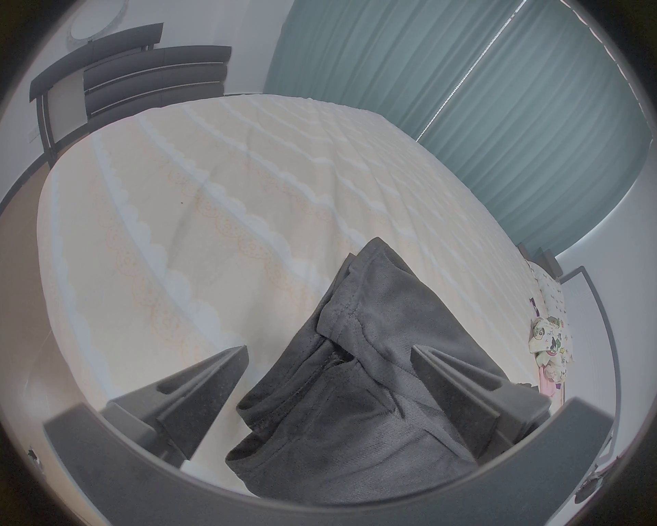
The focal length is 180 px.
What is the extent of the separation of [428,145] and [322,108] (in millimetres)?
1135

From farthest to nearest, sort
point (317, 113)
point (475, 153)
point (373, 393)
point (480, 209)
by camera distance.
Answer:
1. point (475, 153)
2. point (480, 209)
3. point (317, 113)
4. point (373, 393)

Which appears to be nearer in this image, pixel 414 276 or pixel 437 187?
pixel 414 276

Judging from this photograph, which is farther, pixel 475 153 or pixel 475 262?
pixel 475 153

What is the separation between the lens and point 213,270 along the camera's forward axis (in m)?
0.11

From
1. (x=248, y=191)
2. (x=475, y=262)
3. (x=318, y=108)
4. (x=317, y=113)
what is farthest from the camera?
(x=318, y=108)

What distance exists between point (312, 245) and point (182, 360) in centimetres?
12.4

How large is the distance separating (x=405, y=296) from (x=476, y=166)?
5.192ft

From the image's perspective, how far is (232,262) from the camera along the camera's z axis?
0.12 meters

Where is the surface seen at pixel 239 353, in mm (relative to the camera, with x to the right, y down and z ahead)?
(-46, 47, 81)

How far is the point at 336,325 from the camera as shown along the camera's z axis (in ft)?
0.38

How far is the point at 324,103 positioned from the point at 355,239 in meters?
0.65

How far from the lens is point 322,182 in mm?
205

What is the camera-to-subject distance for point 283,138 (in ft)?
0.77

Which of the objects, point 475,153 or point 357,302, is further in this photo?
point 475,153

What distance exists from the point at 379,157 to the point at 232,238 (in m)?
0.37

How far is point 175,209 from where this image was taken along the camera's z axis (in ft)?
0.38

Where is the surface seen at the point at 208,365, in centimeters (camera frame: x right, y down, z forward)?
(-5.2, 4.5, 6.2)

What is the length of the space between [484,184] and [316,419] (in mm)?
1741

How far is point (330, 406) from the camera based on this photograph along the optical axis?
9.0 centimetres

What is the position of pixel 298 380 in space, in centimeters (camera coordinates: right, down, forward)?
(-1.7, 6.8, 9.1)

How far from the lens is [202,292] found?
9.7cm

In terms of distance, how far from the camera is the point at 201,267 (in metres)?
0.10
